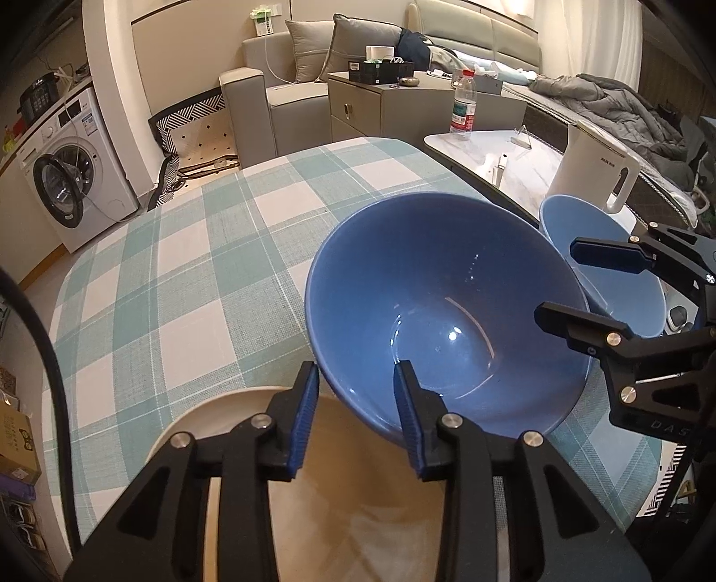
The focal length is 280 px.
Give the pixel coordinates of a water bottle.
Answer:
(463, 112)

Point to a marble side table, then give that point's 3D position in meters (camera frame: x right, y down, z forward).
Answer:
[524, 166], at (0.473, -0.370, 0.603)

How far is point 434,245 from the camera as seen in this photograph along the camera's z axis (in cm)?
19.4

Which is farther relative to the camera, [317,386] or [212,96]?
[212,96]

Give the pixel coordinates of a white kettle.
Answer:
(591,170)

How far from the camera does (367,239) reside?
17.4 cm

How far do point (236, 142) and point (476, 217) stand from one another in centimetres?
124.1

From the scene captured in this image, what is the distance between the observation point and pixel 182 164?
4.634ft

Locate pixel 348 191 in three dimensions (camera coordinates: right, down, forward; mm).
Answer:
(-10, -140, 343)

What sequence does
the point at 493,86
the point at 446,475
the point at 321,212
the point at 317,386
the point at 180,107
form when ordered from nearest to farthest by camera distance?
the point at 446,475 < the point at 317,386 < the point at 321,212 < the point at 493,86 < the point at 180,107

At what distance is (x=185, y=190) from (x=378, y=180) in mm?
1357

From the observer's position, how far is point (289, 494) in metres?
0.143

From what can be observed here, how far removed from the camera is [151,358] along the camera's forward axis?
0.206m

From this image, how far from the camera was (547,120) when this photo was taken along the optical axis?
959mm

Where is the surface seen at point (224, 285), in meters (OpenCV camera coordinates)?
(-0.134, -0.012, 0.255)

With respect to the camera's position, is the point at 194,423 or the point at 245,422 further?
the point at 194,423

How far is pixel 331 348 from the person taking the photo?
5.14 inches

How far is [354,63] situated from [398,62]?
13.3cm

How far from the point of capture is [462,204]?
17.9cm

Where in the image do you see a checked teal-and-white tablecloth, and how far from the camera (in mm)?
(188, 278), 263 mm

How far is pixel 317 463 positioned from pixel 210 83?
80.50 inches
